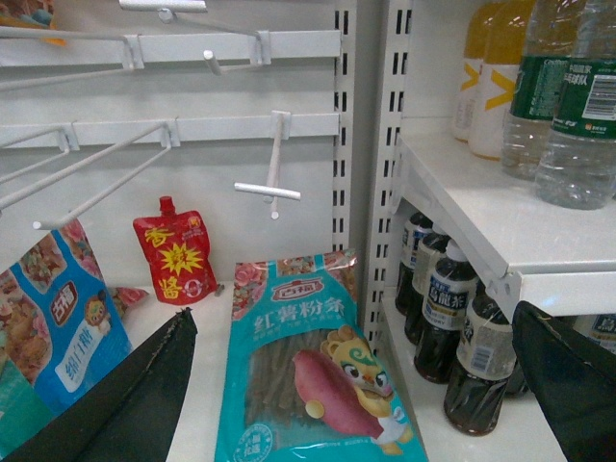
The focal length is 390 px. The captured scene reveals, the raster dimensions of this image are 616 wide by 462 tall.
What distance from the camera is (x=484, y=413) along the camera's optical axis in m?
0.442

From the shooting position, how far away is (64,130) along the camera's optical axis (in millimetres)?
488

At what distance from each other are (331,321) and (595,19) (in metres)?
0.385

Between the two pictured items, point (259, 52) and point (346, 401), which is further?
point (259, 52)

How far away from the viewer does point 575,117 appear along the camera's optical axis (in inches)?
11.97

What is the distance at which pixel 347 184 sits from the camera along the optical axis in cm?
60.5

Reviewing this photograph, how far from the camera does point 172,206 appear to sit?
21.02 inches

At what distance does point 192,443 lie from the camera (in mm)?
400

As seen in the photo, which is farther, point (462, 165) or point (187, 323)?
point (462, 165)

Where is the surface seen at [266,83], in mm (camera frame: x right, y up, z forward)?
(-67, 206, 504)

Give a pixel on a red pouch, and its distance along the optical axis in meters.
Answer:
(175, 252), 0.567 meters

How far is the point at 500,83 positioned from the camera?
40.6cm

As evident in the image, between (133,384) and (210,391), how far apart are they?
16.69 inches

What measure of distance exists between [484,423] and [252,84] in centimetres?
50.6

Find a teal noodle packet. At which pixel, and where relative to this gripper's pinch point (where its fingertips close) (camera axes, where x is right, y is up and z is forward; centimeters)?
(318, 376), offset (-0.8, -12.4, 31.6)

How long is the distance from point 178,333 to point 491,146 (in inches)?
17.28

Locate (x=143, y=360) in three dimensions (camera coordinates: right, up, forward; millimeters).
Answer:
(-35, -24, 78)

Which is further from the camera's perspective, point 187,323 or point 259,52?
point 259,52

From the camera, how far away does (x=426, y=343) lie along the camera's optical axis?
0.514 metres
